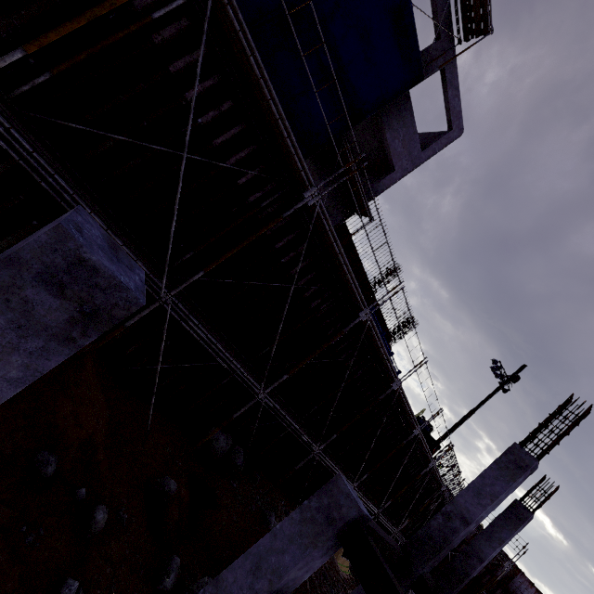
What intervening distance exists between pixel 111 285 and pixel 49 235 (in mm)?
376

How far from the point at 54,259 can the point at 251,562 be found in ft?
17.0

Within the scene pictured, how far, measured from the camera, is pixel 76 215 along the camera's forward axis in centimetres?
180

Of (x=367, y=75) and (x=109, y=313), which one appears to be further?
(x=367, y=75)

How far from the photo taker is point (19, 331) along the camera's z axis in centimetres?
163

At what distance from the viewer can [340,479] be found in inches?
188

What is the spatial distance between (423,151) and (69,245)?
17502 mm

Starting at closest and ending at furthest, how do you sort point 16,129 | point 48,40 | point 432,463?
point 48,40, point 16,129, point 432,463

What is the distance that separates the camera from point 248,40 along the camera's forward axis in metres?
5.20

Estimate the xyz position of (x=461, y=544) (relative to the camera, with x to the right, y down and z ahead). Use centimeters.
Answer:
(1589, 2385, 2864)

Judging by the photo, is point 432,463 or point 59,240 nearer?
point 59,240

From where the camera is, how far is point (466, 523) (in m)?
7.47

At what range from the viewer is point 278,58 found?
31.0 feet

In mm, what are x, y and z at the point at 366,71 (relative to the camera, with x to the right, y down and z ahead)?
(2517, -8228, 10812)

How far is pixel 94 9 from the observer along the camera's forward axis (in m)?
4.12

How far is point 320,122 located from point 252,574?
12374mm

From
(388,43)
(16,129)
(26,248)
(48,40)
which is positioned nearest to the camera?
(26,248)

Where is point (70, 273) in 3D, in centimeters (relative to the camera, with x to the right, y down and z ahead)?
(-124, -13, 162)

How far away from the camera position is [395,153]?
48.5 ft

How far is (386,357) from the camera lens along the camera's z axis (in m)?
10.7

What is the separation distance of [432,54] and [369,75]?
5205 mm

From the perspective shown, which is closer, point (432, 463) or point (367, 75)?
point (367, 75)

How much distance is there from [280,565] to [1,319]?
4.85m
